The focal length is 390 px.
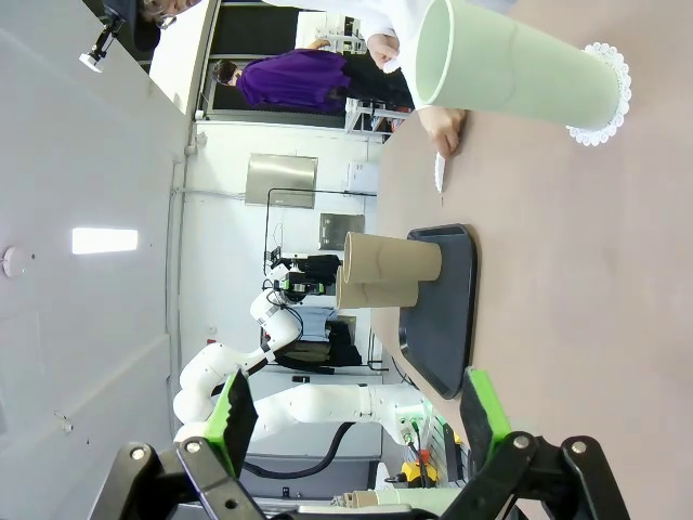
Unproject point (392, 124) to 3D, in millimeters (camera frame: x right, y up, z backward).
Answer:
(372, 1354, -3452)

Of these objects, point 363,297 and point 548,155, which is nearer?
point 548,155

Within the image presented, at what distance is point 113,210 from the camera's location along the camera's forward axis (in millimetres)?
2712

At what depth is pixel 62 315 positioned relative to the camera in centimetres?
202.8

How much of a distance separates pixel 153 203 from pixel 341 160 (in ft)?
6.978

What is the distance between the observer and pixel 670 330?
0.200 meters

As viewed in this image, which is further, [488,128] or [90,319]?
[90,319]

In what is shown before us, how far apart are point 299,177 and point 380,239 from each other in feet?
12.749

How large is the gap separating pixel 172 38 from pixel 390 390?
15.963ft

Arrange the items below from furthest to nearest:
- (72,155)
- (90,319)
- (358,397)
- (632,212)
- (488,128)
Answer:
(90,319) → (72,155) → (358,397) → (488,128) → (632,212)

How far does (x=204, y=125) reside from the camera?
4.229 m

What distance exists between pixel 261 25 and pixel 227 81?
7.870ft

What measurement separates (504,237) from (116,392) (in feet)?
10.603

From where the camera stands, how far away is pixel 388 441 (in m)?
4.233

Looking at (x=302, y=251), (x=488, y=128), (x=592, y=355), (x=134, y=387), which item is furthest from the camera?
(x=302, y=251)

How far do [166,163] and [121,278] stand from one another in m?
1.443

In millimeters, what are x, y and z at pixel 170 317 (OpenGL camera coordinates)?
(-1990, -516, -3983)

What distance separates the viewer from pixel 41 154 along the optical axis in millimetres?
1717

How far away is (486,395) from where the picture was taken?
4.53 inches

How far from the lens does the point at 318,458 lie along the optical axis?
14.284 feet

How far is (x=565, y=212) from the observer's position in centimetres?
32.9

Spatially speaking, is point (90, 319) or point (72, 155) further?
point (90, 319)

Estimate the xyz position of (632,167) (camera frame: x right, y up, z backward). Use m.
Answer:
(0.213, 0.078, -0.238)
